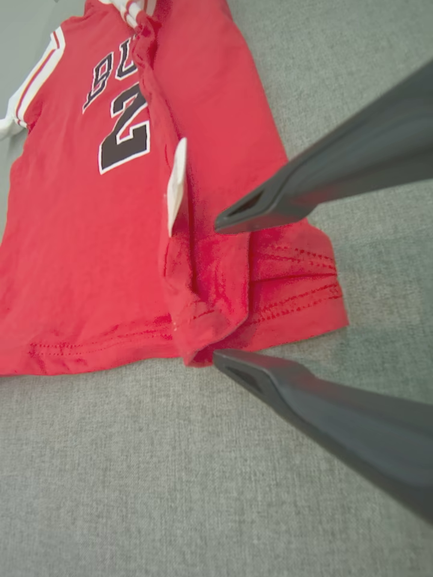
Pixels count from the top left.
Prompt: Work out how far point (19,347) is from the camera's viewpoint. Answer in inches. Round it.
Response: 7 inches

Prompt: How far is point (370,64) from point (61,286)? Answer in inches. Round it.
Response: 9 inches

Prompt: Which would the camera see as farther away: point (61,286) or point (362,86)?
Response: point (61,286)

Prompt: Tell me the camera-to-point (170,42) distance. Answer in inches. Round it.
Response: 9 inches

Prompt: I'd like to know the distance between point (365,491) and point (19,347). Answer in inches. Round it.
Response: 7 inches

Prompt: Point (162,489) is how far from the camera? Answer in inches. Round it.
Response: 5 inches

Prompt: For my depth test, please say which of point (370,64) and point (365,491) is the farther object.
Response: point (370,64)

